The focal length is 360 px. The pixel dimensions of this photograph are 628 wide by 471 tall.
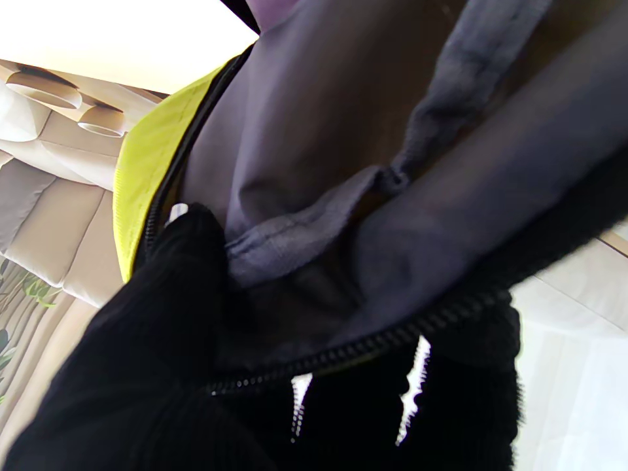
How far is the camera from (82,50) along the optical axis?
1.776ft

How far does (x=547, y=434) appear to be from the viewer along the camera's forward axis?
46.4 cm

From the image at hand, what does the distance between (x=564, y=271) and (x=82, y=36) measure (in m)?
0.764

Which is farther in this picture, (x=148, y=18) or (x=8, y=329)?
(x=8, y=329)

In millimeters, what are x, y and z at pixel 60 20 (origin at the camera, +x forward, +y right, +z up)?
(480, -374, 320)

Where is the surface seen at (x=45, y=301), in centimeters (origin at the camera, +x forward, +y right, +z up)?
(57.8, -48.6, -12.1)

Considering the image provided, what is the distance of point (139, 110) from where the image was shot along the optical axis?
69.5cm

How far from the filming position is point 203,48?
436mm

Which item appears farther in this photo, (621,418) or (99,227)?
(99,227)

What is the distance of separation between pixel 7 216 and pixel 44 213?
10.6cm

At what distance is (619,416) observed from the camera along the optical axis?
469mm

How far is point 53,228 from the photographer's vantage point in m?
0.649

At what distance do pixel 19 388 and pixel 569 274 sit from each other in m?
0.848

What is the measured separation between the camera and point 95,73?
0.609m

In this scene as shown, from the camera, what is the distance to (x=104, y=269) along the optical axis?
580mm

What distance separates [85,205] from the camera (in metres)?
0.661

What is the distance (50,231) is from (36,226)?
44 millimetres

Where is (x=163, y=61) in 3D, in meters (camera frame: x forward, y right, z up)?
(0.495, -0.218, 0.253)

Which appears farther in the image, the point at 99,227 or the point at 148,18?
the point at 99,227

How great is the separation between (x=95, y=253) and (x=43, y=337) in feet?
0.551

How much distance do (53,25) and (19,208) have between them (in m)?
0.404
